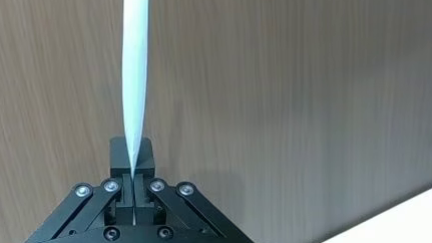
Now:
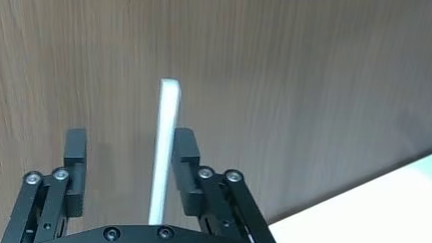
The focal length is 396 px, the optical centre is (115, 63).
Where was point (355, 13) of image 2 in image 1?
[365, 54]
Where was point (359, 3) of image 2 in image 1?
[367, 46]
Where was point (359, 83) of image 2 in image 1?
[381, 112]
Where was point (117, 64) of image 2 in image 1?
[172, 122]
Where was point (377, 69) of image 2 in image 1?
[397, 98]
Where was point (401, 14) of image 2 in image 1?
[410, 48]
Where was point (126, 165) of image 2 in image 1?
hidden
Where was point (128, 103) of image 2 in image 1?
[183, 151]
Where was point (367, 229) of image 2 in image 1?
out of view
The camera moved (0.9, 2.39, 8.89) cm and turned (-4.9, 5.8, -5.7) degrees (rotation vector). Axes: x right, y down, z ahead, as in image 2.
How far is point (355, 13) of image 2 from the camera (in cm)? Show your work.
Match in image 1: (365, 54)
Lens distortion: small
Corrected for the turn = (365, 54) rotated by (4.9, -5.8, 5.7) degrees = (314, 43)
Parallax in x = 314 − 355 = -41 px
Pixels from centre = 314 − 115 = 199 px
Depth = (focal length × move right − pixels from centre × move ahead) ÷ parallax = (396 × 0.9 − 199 × 8.89) ÷ (-41) = (356.4 − 1769.11) ÷ (-41) = -1412.71 ÷ (-41) = 34.5 cm
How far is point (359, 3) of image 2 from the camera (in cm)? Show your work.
Match in image 1: (367, 46)
Lens distortion: small
Corrected for the turn = (367, 46) rotated by (4.9, -5.8, 5.7) degrees = (317, 36)
Parallax in x = 317 − 359 = -42 px
Pixels from centre = 317 − 115 = 202 px
Depth = (focal length × move right − pixels from centre × move ahead) ÷ parallax = (396 × 0.9 − 202 × 8.89) ÷ (-42) = (356.4 − 1795.78) ÷ (-42) = -1439.38 ÷ (-42) = 34.3 cm
